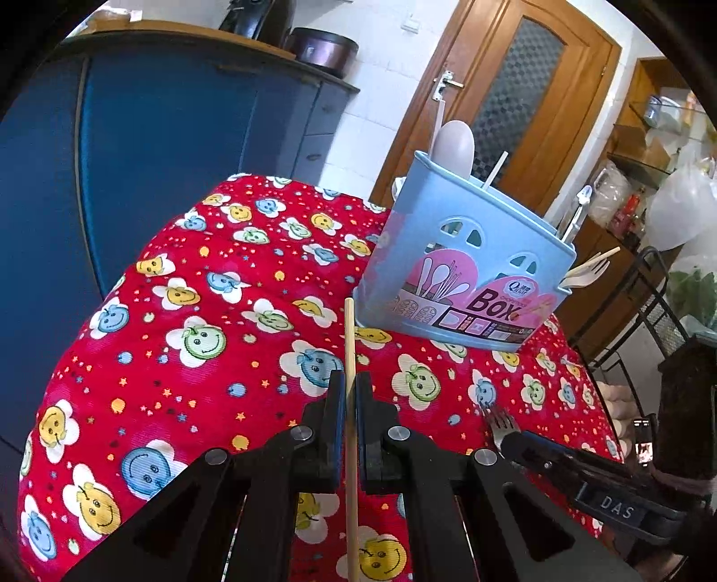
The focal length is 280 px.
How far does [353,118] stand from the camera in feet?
3.773

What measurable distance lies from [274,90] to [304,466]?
0.824 meters

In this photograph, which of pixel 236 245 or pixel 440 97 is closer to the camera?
pixel 236 245

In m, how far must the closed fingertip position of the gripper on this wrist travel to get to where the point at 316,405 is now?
0.036

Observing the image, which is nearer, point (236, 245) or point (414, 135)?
point (236, 245)

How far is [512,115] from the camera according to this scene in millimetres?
919

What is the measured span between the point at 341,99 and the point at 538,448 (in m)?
1.368

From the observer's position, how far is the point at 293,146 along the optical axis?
0.882m

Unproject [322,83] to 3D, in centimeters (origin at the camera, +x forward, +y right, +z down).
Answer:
(76.6, -11.0, -81.6)

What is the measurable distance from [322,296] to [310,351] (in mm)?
76

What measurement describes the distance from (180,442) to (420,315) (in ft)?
0.615

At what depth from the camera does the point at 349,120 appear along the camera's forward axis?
1161mm

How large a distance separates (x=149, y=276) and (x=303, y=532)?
0.686 ft

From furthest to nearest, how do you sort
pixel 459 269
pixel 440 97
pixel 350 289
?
pixel 440 97 → pixel 350 289 → pixel 459 269

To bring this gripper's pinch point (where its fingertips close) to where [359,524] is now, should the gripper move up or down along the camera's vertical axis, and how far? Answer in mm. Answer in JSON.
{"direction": "down", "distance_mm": 78}

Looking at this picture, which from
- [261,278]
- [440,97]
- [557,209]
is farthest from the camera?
[557,209]

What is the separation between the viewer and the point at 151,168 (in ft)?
1.178

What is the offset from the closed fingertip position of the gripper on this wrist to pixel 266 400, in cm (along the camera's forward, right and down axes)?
(1.5, -4.9, 1.8)

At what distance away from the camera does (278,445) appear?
73 millimetres

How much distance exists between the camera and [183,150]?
1.352 feet

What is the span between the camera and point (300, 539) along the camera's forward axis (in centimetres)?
9.6

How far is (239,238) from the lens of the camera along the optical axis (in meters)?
0.263

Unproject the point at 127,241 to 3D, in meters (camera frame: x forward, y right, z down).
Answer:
(0.390, -0.433, -0.127)

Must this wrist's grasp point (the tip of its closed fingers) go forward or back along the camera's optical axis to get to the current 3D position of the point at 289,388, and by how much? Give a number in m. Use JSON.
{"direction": "forward", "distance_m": 0.024}

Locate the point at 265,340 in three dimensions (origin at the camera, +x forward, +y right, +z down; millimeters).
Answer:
(171, -56, 22)

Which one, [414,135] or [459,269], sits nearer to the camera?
[459,269]

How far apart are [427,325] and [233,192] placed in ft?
0.977
